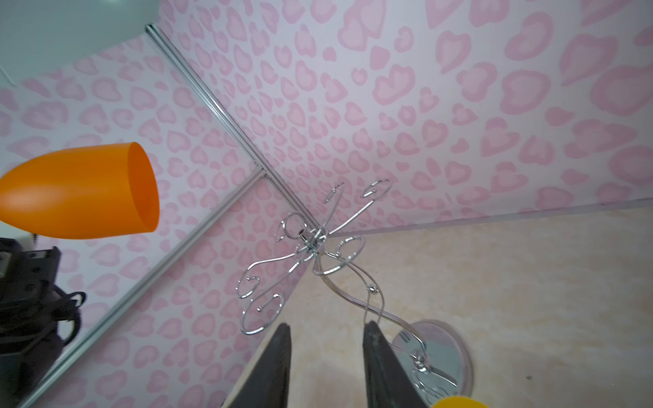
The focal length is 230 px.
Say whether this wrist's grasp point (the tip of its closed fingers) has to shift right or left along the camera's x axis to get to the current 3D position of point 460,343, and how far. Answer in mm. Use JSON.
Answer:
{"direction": "right", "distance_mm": 236}

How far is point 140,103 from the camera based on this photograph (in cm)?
73.0

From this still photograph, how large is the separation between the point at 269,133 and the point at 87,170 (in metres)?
0.671

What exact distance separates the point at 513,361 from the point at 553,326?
77 mm

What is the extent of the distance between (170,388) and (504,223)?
39.54 inches

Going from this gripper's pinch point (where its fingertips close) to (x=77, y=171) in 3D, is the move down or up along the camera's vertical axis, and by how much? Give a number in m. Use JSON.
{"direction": "up", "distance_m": 0.077}

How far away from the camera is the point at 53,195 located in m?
0.184

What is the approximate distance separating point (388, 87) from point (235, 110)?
0.578m

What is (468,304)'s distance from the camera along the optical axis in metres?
0.442

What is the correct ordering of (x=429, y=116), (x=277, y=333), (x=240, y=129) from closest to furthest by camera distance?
(x=277, y=333) → (x=429, y=116) → (x=240, y=129)

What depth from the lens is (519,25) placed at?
0.351m

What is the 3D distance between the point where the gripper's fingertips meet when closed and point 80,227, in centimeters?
23.5

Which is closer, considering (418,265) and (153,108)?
(418,265)

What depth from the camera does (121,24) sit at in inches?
26.03

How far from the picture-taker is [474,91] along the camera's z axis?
43.2cm

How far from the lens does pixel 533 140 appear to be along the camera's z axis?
43.1 centimetres

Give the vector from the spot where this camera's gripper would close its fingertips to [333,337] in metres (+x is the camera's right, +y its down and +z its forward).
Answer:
(0.024, 0.270, 0.500)

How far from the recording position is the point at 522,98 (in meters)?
0.401

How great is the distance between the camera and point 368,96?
551 millimetres

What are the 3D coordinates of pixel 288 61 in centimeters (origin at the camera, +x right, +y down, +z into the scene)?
(-9.5, -35.8, 60.7)

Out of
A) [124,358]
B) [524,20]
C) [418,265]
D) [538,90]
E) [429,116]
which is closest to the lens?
[524,20]

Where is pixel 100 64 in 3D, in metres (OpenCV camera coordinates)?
(-0.669, -0.395, 0.683)

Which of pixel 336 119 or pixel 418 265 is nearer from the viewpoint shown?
pixel 418 265

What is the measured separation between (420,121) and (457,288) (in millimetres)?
349

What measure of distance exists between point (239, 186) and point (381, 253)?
562 mm

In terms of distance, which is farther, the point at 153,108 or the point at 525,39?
the point at 153,108

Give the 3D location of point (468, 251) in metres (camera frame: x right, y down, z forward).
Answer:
(0.331, 0.098, 0.524)
